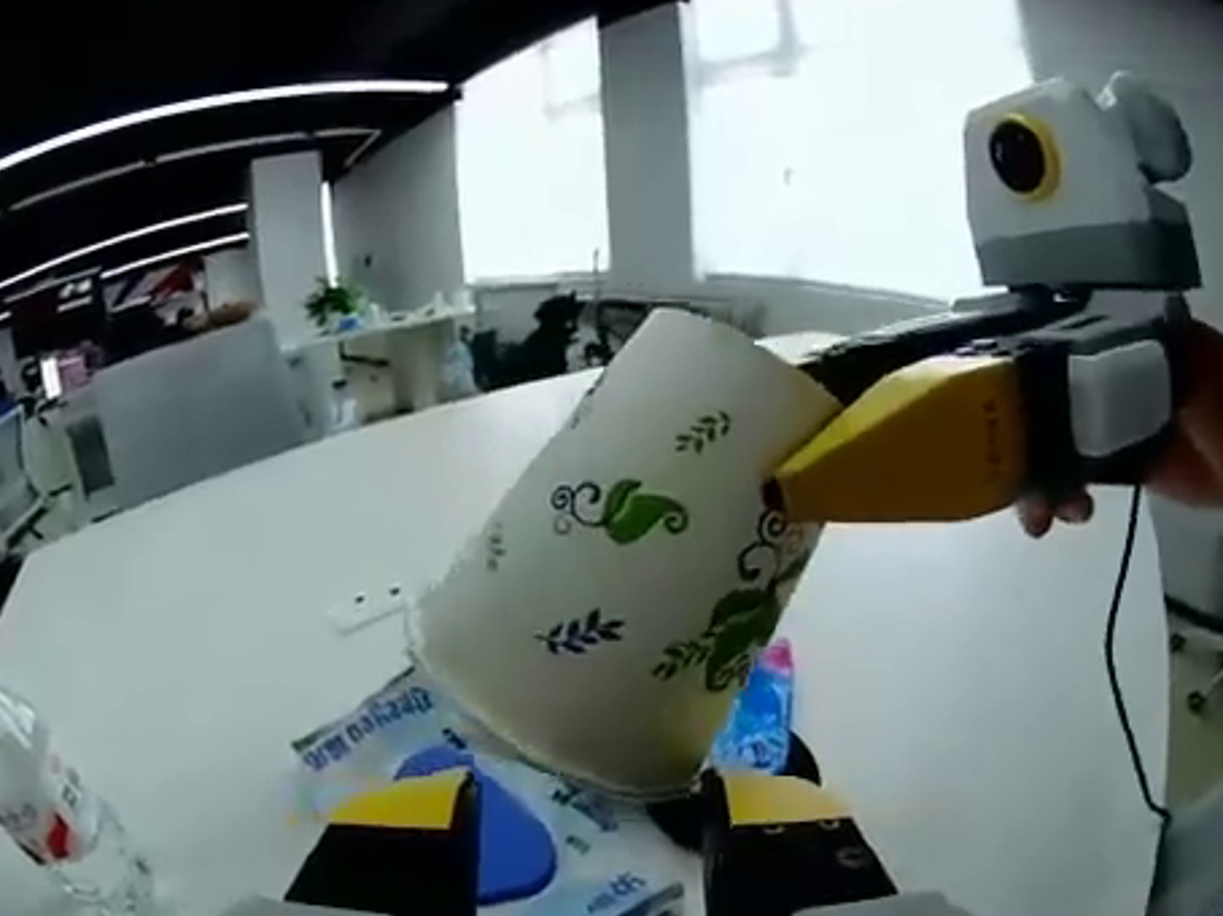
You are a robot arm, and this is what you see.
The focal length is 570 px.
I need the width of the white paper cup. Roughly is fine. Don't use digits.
Five centimetres.
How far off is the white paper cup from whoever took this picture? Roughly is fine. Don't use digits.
Ten centimetres.
